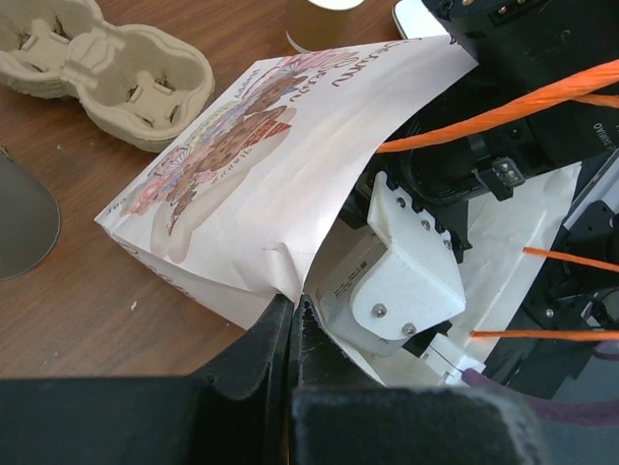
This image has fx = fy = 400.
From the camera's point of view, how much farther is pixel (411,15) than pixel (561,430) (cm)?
6.5 cm.
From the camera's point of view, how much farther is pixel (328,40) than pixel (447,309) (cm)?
28.9 cm.
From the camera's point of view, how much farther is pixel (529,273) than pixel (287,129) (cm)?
7.4 cm.
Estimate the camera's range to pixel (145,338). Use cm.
36.7 cm.
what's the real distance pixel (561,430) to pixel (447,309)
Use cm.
39.5 cm.
